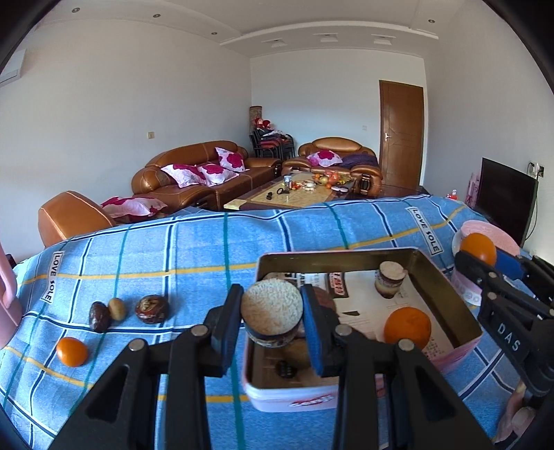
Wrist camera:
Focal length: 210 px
The direct distance between the jar at [391, 283] and the orange at [408, 327] works out to 7.3 centimeters.
Looking at the sofa at [204, 176] and the box at [447, 291], the camera sits closer to the box.
Given the surface at [261, 295] and the jar at [391, 283], the farther one from the lens is the jar at [391, 283].
Seen from the camera, the orange at [408, 327] lies at a depth of 13.6 centimeters.
In this photo, of the cloth at [194, 249] and the surface at [392, 152], the one closer to the camera is the cloth at [194, 249].
The z-distance from the camera to the surface at [263, 171] is 292.5 centimeters.
Between the surface at [313, 154] and the surface at [210, 401], the more distant from the lens is the surface at [313, 154].
From the viewpoint of this photo, the surface at [147, 76] is 173.0 centimeters away.
